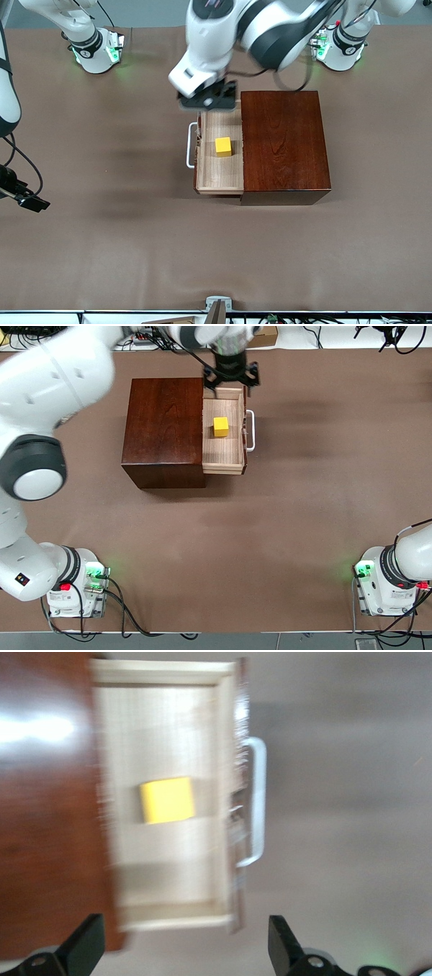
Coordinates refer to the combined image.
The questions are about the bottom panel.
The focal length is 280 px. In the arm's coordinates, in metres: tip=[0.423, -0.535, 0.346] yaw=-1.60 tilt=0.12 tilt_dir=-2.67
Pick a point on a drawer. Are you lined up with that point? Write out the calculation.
Drawer: at (165, 741)
Where the gripper would land: (186, 837)
Error right in the image: about -0.022 m
Error up in the image: about 0.128 m
Image right, in the arm's axes = (cos(yaw), sin(yaw)) = (cos(-1.60), sin(-1.60)) = (-0.029, -1.000)
Image up, in the arm's axes = (-sin(yaw), cos(yaw)) = (1.000, -0.029)
Move = error right * image right + error up * image up = -0.022 * (-0.029, -1.000) + 0.128 * (1.000, -0.029) = (0.129, 0.018) m
Goal = tip + move = (0.423, -0.535) + (0.129, 0.018) = (0.552, -0.517) m
Length of the move = sqrt(0.129^2 + 0.018^2) = 0.130 m
Lined up (within 0.02 m)? 0.130 >= 0.02, so no
